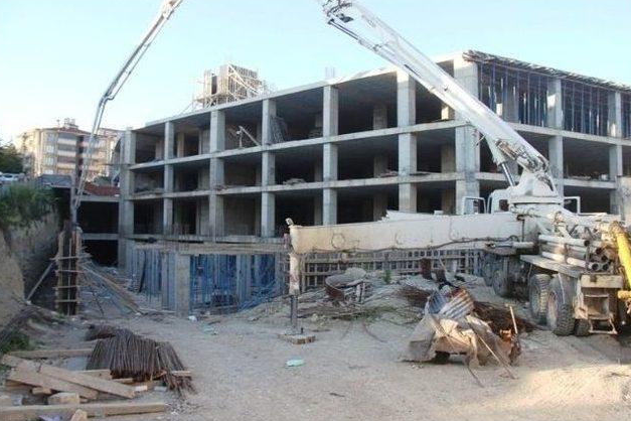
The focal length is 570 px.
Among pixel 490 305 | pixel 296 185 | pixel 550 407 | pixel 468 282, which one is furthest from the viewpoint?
pixel 296 185

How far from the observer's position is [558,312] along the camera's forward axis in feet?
35.6

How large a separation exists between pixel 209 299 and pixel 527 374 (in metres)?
11.9

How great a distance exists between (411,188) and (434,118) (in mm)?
10509

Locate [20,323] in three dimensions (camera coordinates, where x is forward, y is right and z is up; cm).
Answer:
(1200, -622, -239)

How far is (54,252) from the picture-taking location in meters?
33.3

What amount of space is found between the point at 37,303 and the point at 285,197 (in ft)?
74.1

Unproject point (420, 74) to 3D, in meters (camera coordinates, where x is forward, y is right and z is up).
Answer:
(18.04, 3.32, 4.33)

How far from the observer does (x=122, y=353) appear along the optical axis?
884 centimetres

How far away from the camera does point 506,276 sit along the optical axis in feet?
49.4

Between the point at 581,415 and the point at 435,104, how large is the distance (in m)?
27.8

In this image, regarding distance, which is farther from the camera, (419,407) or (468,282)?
(468,282)

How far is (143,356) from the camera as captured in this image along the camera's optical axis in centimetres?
877

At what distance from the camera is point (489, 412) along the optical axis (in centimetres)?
688

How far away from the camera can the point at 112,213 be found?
51.6 metres

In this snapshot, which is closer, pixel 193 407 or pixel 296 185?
pixel 193 407

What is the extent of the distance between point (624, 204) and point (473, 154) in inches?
532

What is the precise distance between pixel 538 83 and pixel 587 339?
20.7 metres

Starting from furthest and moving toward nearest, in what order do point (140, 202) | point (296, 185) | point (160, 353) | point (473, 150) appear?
point (140, 202) > point (296, 185) > point (473, 150) > point (160, 353)

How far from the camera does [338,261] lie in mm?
18215

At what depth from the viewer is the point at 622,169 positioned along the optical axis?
32362 millimetres

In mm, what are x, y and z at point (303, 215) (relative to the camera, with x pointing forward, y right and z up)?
(44315, -941, -353)

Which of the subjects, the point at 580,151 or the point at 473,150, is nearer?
the point at 473,150
